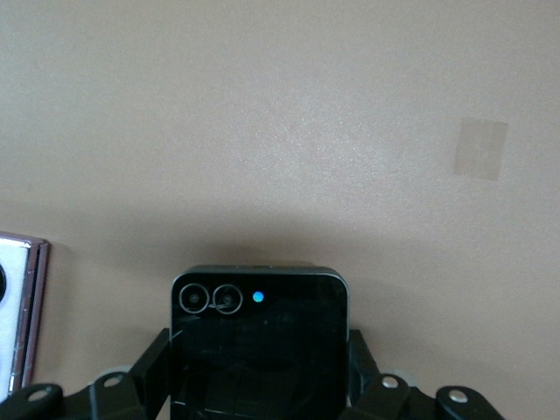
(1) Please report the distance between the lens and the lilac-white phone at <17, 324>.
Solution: ~167 millimeters.
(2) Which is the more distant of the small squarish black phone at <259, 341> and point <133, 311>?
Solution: Point <133, 311>.
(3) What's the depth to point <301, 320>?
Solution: ~133 millimeters.
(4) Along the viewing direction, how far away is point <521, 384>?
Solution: ~176 millimeters.
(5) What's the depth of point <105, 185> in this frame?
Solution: ~178 millimeters.
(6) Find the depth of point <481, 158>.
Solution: ~171 millimeters.
